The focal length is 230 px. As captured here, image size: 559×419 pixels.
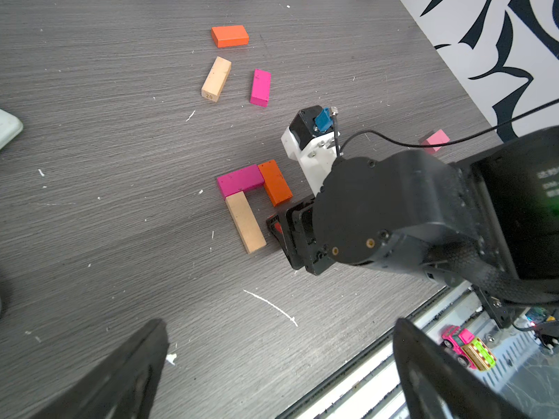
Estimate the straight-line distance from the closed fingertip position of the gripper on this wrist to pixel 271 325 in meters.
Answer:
0.205

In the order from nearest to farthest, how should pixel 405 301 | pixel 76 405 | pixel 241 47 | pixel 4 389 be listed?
pixel 76 405 → pixel 4 389 → pixel 405 301 → pixel 241 47

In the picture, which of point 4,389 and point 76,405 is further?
point 4,389

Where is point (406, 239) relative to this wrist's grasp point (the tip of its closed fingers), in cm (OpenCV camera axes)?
(6.3, -3.4, 1.8)

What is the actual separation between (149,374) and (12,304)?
25.0 centimetres

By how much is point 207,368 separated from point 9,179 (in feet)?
0.962

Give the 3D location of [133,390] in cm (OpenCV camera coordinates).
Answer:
(-5.0, 5.8, 8.0)

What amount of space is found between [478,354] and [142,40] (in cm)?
64.4

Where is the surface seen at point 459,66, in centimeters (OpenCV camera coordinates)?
(49.9, -37.2, 64.7)

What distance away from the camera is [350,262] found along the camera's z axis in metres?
0.124

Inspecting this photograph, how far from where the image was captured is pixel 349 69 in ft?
1.616

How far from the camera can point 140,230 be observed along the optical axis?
27.4cm

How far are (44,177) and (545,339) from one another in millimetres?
747

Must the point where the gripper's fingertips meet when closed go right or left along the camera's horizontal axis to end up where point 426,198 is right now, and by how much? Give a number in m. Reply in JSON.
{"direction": "right", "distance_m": 0.065}

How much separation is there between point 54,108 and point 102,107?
0.053 m

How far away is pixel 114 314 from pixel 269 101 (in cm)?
35.3

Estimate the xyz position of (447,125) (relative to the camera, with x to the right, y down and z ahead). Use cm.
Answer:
(37.4, -17.6, 52.5)

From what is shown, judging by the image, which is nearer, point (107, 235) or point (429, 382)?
point (429, 382)

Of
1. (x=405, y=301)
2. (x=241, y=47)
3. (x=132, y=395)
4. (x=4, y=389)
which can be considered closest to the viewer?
(x=132, y=395)

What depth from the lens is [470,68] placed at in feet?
2.072

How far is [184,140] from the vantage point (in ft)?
1.078

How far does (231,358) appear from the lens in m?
0.261

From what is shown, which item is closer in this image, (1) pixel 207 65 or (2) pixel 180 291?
(2) pixel 180 291

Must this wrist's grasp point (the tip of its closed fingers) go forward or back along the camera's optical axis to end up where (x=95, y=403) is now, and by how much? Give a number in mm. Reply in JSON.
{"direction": "back", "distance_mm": 36}

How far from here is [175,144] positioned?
0.322 meters

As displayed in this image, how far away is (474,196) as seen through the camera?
0.449 feet

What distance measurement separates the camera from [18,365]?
0.688 feet
